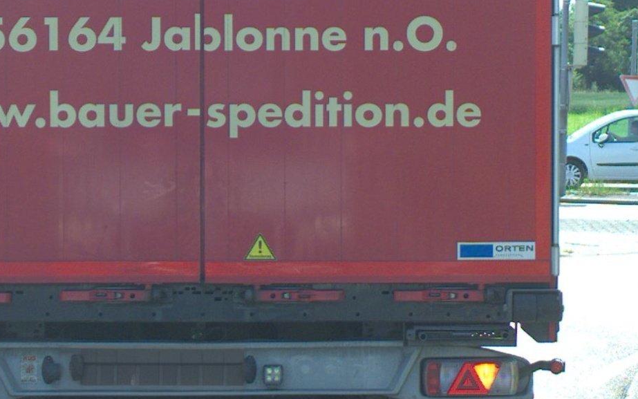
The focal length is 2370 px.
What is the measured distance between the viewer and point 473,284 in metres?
8.39

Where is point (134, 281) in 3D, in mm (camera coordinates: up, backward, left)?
(-290, -8402, 655)

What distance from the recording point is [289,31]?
845 cm

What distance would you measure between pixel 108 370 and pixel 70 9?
130cm

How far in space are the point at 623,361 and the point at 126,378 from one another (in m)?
7.13

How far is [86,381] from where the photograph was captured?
10611mm

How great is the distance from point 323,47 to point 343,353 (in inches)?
93.8

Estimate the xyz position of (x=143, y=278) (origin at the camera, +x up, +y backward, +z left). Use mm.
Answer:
(-277, -8352, 619)

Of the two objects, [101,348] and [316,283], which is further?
[101,348]

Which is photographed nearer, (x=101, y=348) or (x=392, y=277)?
(x=392, y=277)

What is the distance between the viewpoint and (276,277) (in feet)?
27.5

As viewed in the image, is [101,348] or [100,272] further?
[101,348]

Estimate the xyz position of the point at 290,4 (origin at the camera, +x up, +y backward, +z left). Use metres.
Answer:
(0.69, -8.39, 0.10)

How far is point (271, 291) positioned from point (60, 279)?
78 cm

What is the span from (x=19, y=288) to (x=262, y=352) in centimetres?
238

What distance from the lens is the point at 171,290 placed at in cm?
858

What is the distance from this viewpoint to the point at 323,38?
8.45 metres

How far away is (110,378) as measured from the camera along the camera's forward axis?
28.1 ft

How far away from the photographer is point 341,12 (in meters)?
8.37

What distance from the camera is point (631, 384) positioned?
45.4ft

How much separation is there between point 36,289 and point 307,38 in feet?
4.30
